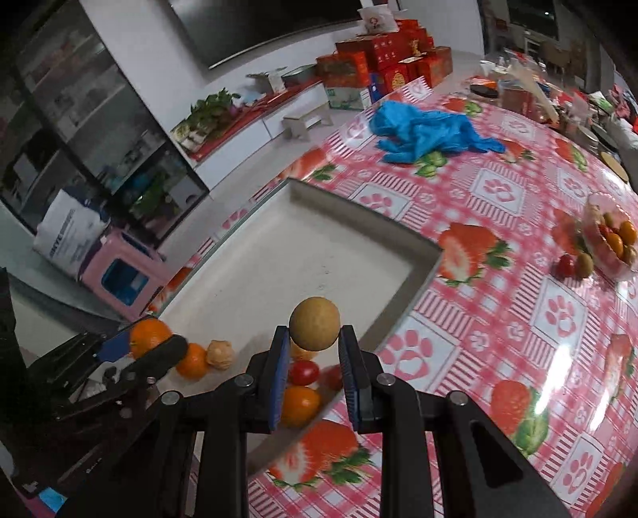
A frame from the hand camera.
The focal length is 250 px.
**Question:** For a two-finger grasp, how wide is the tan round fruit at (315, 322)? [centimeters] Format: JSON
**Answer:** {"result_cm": 2.4}

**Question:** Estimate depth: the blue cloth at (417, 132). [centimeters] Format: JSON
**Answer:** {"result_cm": 29.2}

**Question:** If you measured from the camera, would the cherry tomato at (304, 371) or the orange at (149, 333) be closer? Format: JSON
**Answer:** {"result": "orange"}

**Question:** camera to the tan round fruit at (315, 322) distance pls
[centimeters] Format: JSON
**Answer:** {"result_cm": 11.1}

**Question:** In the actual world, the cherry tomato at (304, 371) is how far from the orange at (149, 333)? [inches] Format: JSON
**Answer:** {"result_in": 4.7}

